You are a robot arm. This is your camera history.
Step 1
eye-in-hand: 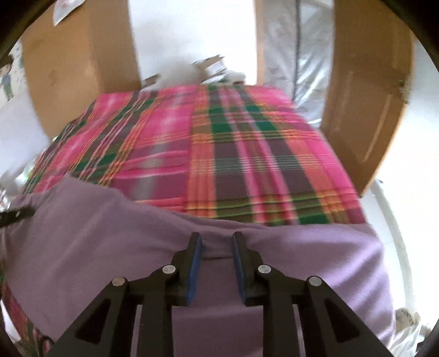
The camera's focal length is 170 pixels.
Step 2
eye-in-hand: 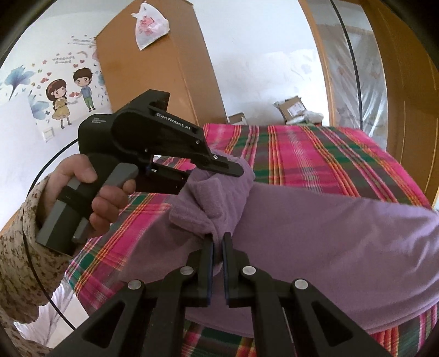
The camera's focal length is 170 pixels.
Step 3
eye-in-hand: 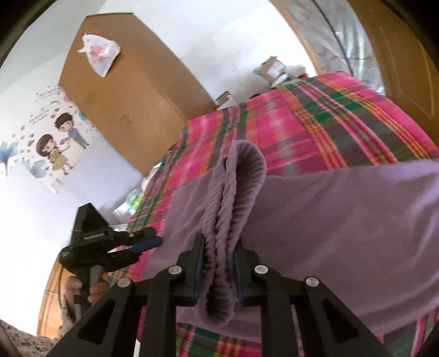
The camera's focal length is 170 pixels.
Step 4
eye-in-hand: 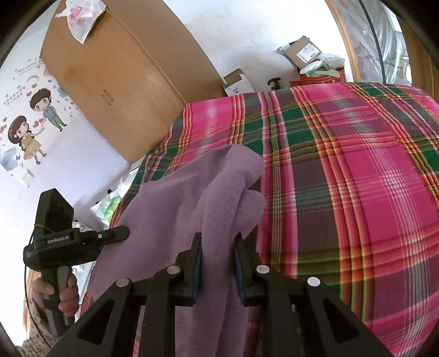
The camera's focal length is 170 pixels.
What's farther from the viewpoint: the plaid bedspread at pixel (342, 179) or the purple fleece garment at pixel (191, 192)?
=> the purple fleece garment
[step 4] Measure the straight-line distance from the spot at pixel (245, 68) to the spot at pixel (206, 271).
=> approx. 126.5 centimeters
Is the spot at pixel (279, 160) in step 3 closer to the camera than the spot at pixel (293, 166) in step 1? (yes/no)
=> no
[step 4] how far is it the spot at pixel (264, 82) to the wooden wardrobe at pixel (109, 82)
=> approx. 101.1 centimeters
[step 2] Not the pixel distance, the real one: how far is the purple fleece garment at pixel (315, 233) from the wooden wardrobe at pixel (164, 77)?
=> approx. 117.1 centimeters
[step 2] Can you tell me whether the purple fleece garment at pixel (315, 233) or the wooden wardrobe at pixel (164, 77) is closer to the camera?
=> the purple fleece garment
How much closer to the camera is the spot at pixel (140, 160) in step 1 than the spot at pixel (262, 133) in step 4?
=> 3.3 centimeters
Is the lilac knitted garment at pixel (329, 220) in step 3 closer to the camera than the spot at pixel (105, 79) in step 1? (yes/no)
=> yes
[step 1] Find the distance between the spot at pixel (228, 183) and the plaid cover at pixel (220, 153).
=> approx. 5.4 centimeters
